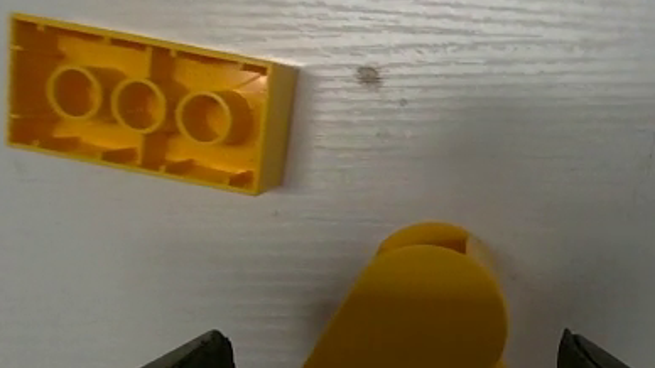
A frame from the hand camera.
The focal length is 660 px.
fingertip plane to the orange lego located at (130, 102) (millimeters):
50
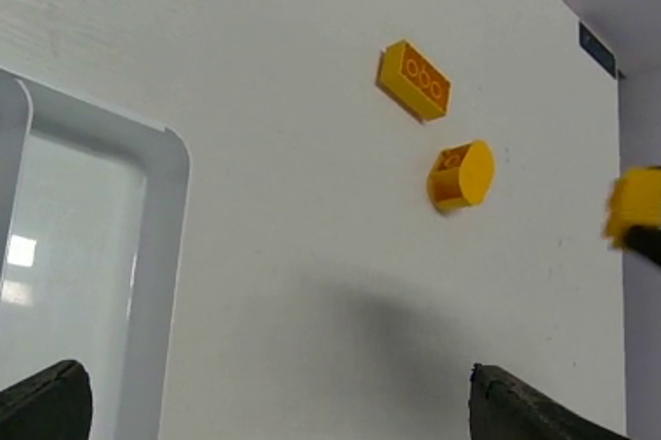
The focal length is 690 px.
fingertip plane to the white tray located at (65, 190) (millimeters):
180
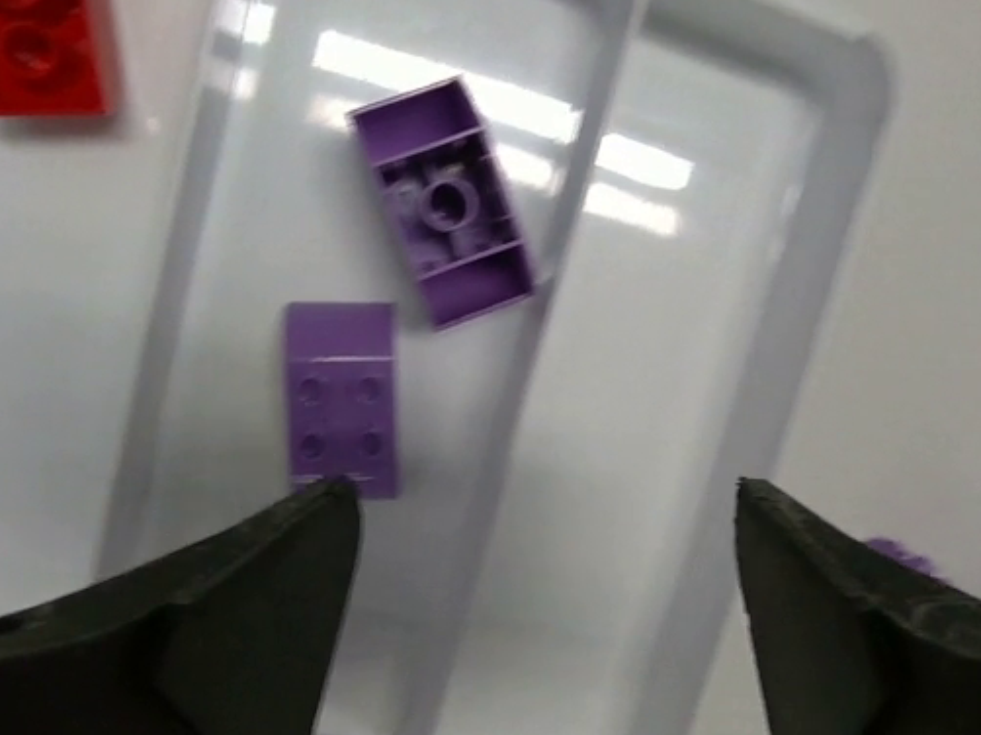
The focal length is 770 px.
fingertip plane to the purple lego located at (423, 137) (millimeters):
101
